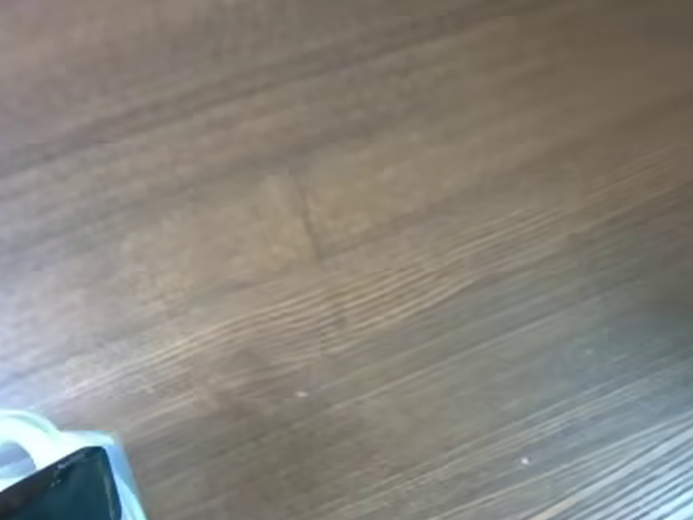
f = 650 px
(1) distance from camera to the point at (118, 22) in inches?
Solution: 14.9 inches
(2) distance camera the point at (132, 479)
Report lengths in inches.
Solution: 13.0 inches
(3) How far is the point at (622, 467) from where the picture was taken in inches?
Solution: 12.9 inches
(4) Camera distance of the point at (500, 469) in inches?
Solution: 12.9 inches
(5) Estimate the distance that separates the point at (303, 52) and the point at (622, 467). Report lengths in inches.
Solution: 11.4 inches
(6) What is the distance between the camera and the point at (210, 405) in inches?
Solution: 13.2 inches
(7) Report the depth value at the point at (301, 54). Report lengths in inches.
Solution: 14.7 inches
